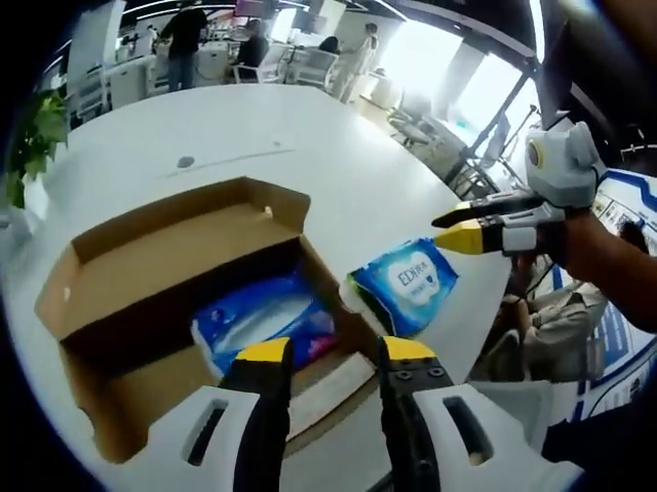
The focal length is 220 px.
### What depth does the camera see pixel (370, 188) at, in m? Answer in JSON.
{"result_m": 0.459}

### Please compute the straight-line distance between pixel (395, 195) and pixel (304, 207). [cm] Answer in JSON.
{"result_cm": 32.9}

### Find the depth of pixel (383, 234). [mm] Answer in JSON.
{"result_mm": 386}

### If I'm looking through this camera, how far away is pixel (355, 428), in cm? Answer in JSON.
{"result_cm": 18.0}

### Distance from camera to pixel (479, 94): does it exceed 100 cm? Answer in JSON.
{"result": true}

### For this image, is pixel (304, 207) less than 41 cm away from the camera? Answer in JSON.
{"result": true}

